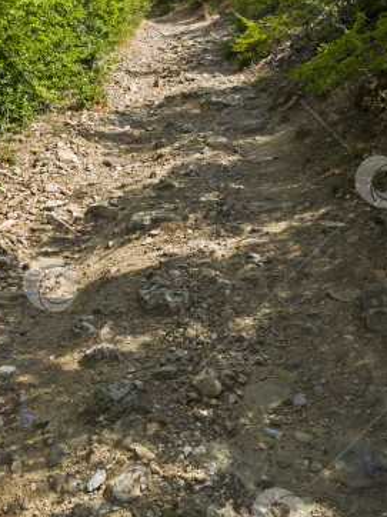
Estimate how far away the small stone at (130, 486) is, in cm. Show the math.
Edges: (107, 499), (149, 471)
Physical size: about 35.7 cm
Size in pixels = sqrt((149 - 107)^2 + (499 - 471)^2) = 50 px
Focal length: about 460 px
Distance = focal length * physical size / size in pixels = 460 * 35.7 / 50 = 328.4 cm
